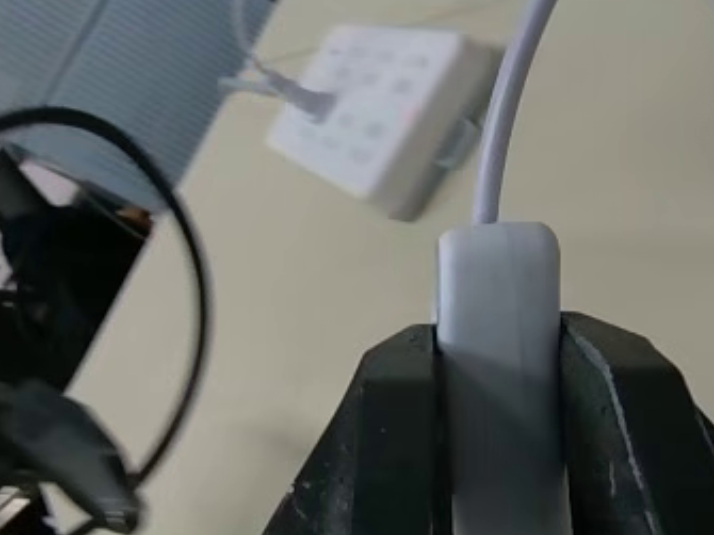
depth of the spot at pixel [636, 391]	73 mm
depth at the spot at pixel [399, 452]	70 mm
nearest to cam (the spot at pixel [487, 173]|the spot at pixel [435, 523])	The spot at pixel [435, 523]
